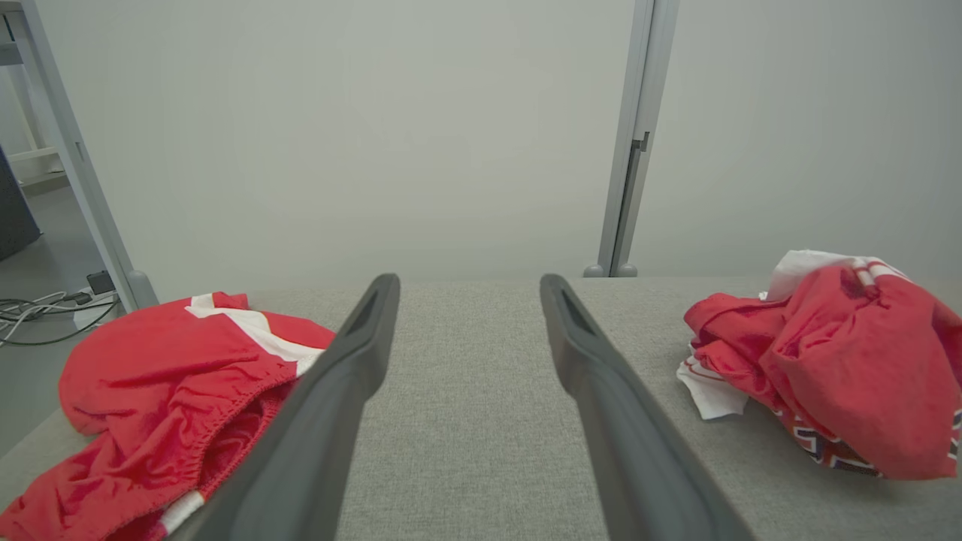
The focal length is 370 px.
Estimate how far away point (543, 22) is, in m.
0.574
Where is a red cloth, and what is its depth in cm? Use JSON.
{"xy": [843, 354], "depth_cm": 18.1}
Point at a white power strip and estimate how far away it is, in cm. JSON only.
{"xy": [85, 316], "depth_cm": 100.5}
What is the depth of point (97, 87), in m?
0.602
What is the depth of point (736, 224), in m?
0.727
